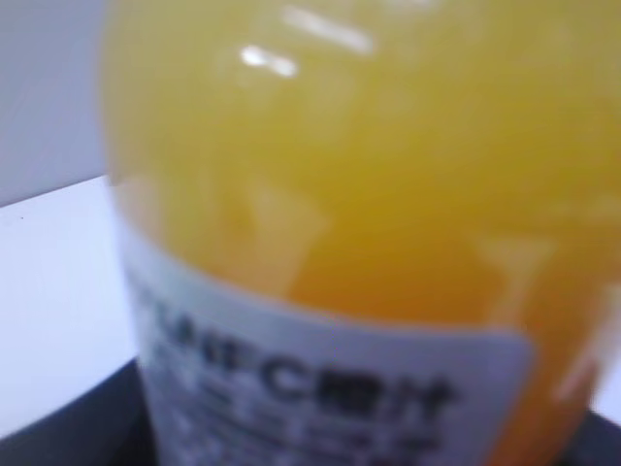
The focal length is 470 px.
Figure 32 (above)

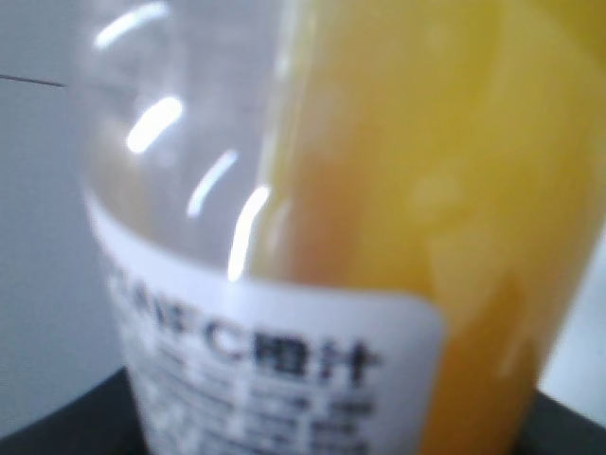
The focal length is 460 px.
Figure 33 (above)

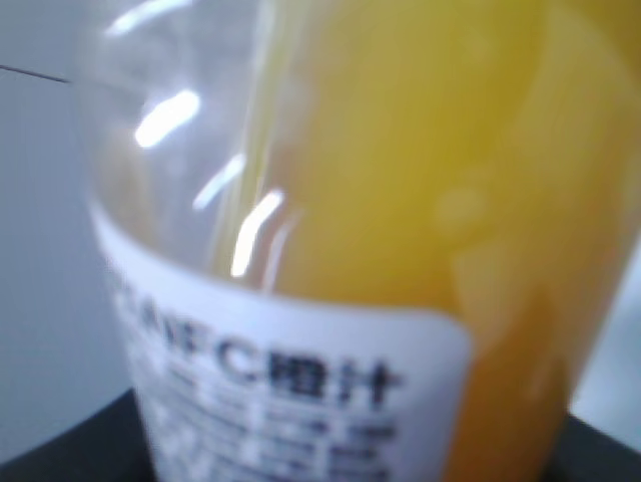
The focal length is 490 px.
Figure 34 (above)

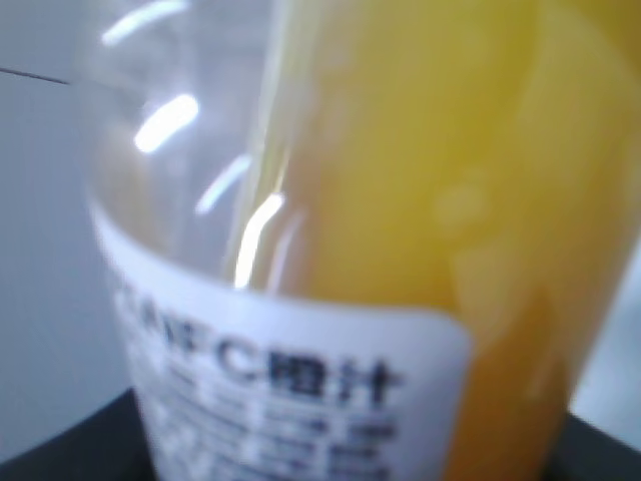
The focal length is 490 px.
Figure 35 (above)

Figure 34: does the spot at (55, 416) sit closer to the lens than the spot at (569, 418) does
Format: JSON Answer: {"answer": false}
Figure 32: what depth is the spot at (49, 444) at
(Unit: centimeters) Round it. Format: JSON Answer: {"answer_cm": 6}
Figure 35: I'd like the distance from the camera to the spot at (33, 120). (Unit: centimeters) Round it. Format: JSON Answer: {"answer_cm": 45}
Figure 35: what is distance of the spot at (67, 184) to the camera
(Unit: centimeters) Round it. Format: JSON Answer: {"answer_cm": 44}
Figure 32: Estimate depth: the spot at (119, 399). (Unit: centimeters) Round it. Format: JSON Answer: {"answer_cm": 8}
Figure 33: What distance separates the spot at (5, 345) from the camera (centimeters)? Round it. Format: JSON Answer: {"answer_cm": 39}
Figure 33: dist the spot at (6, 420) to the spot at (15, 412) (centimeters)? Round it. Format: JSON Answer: {"answer_cm": 1}
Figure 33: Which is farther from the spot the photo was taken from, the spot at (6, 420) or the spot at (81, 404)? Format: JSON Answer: {"answer": "spot at (6, 420)"}
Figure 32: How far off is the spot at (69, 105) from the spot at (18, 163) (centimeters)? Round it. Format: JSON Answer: {"answer_cm": 5}
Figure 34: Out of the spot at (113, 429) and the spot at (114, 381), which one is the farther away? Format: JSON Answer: {"answer": "spot at (114, 381)"}
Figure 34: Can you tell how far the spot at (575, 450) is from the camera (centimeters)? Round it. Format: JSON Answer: {"answer_cm": 7}
